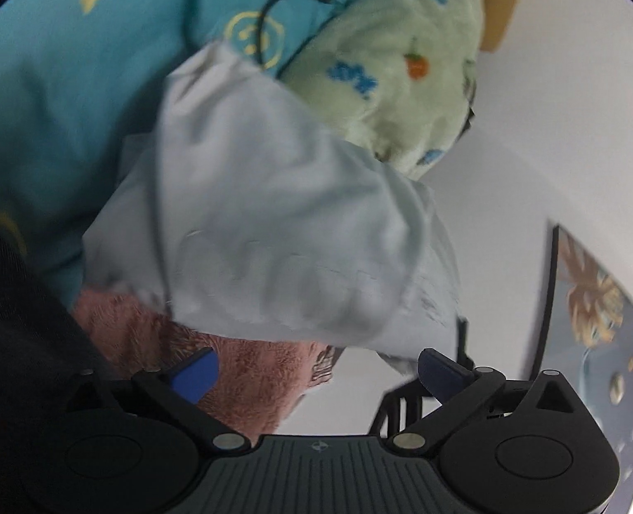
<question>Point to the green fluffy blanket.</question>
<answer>(x=392, y=81)</answer>
